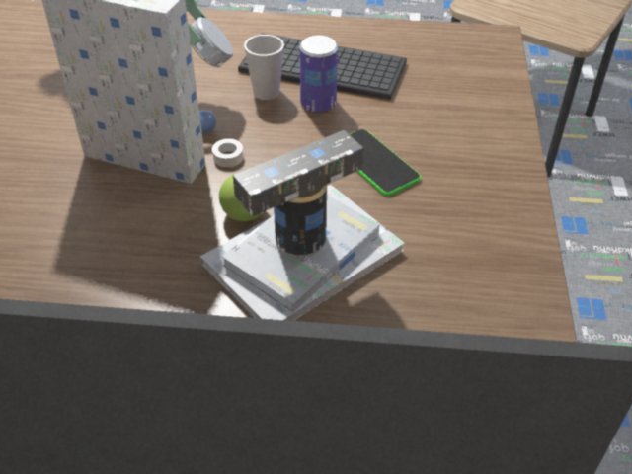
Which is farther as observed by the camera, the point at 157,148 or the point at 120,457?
the point at 157,148

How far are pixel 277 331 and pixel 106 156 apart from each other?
1.989 ft

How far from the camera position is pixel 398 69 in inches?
57.66

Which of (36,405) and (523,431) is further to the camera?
(36,405)

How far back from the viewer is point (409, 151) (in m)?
1.314

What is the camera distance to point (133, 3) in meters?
1.054

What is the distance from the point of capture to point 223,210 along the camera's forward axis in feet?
3.850

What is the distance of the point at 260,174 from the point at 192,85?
0.258m

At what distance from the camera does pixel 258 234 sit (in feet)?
3.673

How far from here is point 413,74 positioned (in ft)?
4.848

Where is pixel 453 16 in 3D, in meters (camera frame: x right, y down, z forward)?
(0.404, -0.647, 2.257)

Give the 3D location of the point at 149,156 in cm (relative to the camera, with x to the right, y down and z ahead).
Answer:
(-26.8, -13.0, 124.3)

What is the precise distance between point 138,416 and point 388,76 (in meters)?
0.798

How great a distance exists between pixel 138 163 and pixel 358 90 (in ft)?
1.410

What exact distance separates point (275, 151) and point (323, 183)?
308mm

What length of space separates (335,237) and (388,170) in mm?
208

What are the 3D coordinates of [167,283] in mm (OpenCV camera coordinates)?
(-212, 67, 1102)

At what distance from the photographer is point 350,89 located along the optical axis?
4.684ft

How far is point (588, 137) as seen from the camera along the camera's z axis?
2.562 m

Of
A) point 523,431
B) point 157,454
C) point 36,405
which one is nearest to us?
point 523,431

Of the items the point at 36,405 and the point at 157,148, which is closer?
the point at 36,405

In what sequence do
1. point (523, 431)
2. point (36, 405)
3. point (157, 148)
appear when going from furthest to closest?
point (157, 148) → point (36, 405) → point (523, 431)

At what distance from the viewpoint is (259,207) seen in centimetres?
98.2
